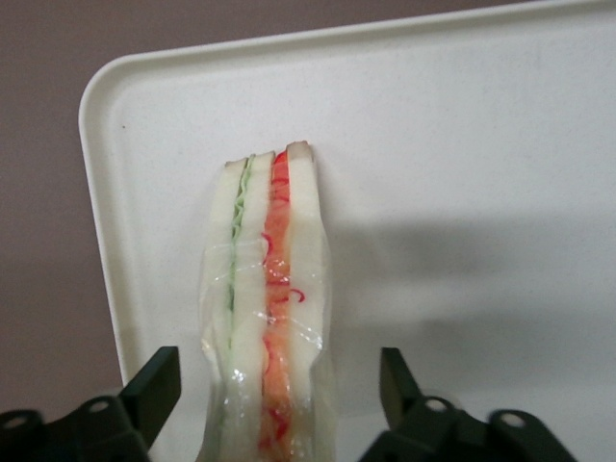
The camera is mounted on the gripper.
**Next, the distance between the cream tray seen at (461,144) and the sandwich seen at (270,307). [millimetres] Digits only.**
127

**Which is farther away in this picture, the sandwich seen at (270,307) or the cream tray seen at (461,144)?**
cream tray

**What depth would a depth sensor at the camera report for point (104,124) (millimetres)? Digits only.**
199

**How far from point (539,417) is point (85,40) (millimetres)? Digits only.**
321

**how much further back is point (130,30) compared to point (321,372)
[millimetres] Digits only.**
71

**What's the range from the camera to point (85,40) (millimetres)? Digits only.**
199

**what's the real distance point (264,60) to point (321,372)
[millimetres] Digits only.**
152

